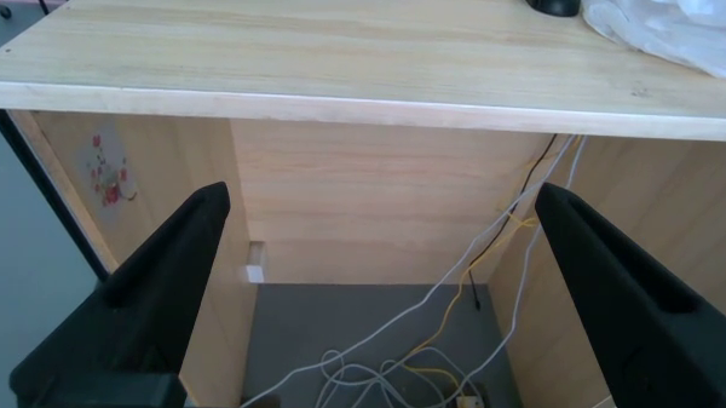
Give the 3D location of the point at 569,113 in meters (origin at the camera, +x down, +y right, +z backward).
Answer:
(-0.060, 0.137, -0.270)

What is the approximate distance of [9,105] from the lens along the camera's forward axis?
23.5cm

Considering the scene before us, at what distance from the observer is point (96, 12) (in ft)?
0.990

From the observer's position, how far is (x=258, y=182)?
910mm

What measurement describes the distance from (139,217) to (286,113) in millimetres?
270

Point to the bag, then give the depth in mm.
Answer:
(670, 29), 317 mm

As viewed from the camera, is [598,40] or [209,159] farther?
[209,159]

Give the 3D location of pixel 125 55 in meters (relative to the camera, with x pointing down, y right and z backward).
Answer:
(-0.098, -0.156, -0.261)

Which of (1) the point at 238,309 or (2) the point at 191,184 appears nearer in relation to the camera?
(2) the point at 191,184

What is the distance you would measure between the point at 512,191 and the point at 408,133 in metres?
0.318

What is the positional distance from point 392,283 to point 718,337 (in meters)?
1.176

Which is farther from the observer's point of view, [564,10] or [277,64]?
[564,10]

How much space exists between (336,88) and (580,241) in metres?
0.184

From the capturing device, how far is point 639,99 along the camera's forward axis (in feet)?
0.953

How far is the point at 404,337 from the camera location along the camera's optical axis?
1.119m

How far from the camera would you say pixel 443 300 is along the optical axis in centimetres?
120.0

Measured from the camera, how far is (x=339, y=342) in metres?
1.092

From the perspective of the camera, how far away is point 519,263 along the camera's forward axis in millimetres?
1056
